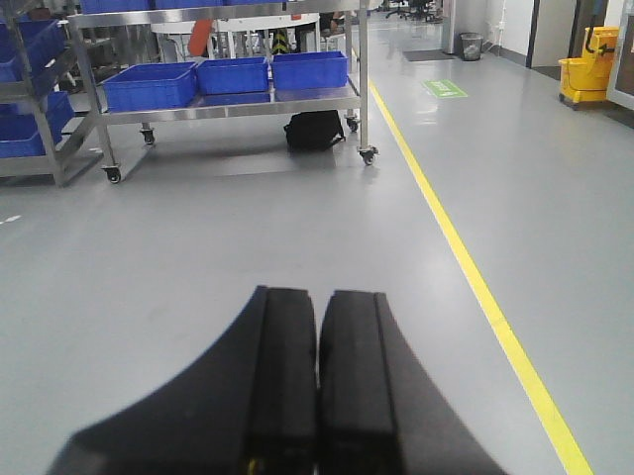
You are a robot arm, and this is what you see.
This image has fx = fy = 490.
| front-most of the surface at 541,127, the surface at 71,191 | the surface at 71,191 |
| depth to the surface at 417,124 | 3.4 m |
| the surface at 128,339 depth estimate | 1.5 m |
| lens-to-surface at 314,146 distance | 3.1 m |
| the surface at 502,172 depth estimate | 2.5 m |
